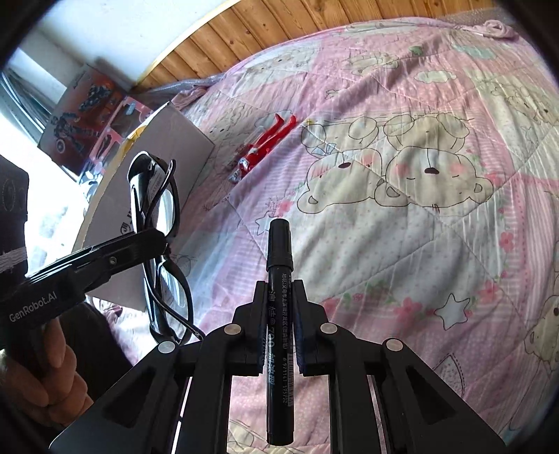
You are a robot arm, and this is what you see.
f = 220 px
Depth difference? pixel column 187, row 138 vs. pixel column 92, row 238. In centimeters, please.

10.5

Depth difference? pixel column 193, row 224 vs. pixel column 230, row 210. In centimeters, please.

3.8

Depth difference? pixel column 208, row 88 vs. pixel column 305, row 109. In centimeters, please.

34.0

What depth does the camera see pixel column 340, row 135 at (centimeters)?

21.5

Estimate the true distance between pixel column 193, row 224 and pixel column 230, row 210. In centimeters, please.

7.4

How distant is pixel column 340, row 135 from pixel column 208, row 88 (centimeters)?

63.4

